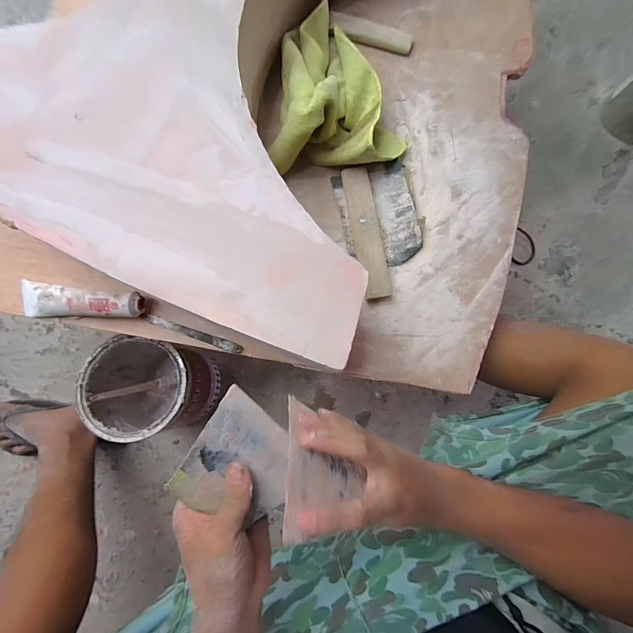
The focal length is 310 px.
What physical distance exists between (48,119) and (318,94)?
1.005 feet

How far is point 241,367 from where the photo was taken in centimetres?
68.1

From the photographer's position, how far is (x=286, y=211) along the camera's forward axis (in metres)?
0.316

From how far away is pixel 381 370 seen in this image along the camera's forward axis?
16.49 inches

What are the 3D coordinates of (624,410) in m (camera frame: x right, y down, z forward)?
(0.330, 0.101, 0.327)

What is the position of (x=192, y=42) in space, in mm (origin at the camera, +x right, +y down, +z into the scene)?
(-141, -310, 345)

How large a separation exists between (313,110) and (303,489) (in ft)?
1.385

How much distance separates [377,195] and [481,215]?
159 millimetres

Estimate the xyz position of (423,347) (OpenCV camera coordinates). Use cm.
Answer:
(14.8, 4.3, 42.3)

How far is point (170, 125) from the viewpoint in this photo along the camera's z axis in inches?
13.05

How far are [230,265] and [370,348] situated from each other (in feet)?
0.729

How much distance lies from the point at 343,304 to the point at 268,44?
1.478 feet

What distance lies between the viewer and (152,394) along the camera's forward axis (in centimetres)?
61.8

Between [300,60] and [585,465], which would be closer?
[585,465]

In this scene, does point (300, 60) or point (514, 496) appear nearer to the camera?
point (514, 496)

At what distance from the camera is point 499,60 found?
505mm

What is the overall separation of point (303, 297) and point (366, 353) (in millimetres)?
162

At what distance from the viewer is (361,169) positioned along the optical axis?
454 mm

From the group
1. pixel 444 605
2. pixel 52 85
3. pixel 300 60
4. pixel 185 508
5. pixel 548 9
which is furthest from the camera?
pixel 548 9

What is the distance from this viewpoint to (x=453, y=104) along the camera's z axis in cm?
49.3

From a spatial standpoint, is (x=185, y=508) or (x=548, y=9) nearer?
(x=185, y=508)

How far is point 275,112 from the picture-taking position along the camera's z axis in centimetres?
49.0

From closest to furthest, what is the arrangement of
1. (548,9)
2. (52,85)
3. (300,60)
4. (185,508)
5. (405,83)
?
1. (185,508)
2. (52,85)
3. (300,60)
4. (405,83)
5. (548,9)
